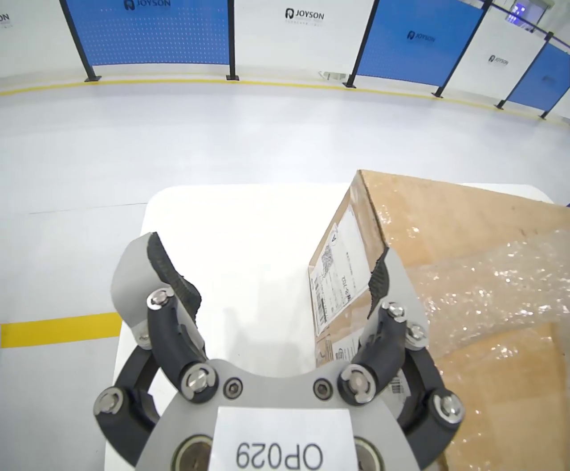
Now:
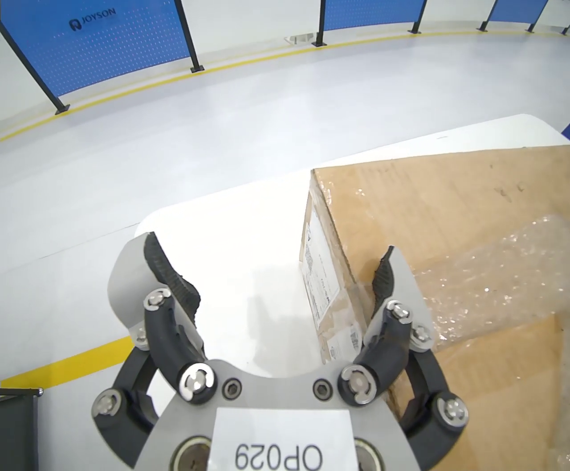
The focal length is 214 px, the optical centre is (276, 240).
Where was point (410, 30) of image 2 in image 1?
[434, 93]
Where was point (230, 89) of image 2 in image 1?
[259, 103]
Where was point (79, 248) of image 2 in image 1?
[72, 213]
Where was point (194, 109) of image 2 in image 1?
[221, 112]
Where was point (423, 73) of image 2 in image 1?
[438, 133]
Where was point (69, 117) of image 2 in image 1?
[98, 87]
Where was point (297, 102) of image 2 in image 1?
[318, 130]
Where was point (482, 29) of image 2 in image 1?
[499, 107]
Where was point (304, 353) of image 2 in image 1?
[299, 356]
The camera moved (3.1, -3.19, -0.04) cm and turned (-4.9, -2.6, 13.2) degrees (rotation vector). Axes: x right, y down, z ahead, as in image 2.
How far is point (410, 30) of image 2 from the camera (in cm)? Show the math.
Same point in image 1: (434, 93)
Lens distortion: too large to triangulate
Estimated depth ~ 247.8 cm
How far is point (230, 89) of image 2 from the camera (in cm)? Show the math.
Same point in image 1: (259, 103)
Lens distortion: small
Without the rotation = (259, 103) rotated by (4.9, 2.6, -13.2) degrees = (233, 84)
Shift in y = 84 - 89 = -5 px, too small to triangulate
Estimated depth ~ 187.5 cm
